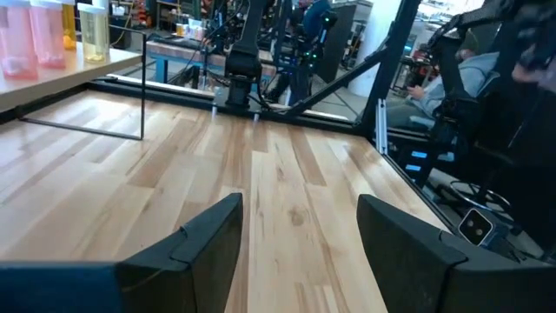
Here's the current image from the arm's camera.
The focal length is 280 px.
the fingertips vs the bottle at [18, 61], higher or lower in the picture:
lower
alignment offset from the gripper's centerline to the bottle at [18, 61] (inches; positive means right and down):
(-8.9, -2.1)
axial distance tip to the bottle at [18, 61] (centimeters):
14.7
